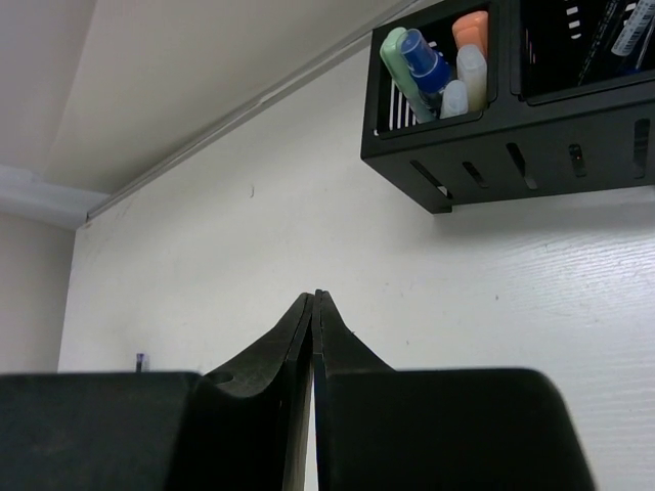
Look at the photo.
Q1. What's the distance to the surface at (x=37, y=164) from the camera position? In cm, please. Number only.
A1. 75.0

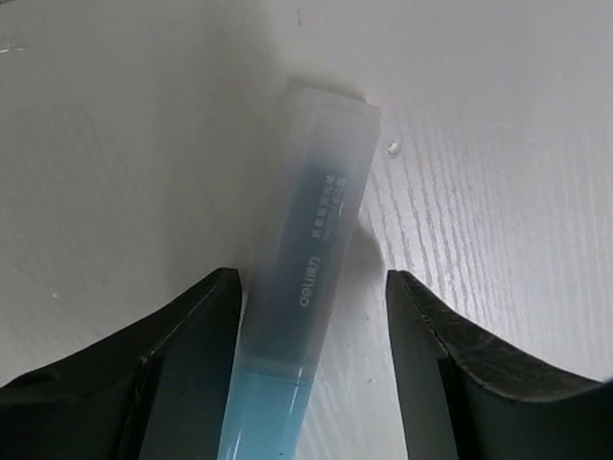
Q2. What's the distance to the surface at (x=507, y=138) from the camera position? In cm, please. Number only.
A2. 15.4

